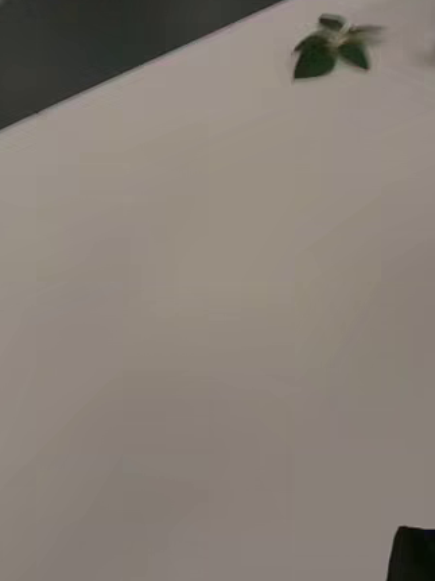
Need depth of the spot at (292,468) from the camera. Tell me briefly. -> The depth is 358 millimeters.
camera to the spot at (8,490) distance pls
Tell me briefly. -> Approximately 332 millimeters.
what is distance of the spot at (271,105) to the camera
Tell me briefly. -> About 594 millimeters.
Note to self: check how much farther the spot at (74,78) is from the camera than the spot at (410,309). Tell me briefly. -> Looks like 1523 millimeters.
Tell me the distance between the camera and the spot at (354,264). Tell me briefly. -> 467 millimeters.
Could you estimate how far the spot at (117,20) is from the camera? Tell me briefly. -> Depth: 2232 millimeters.
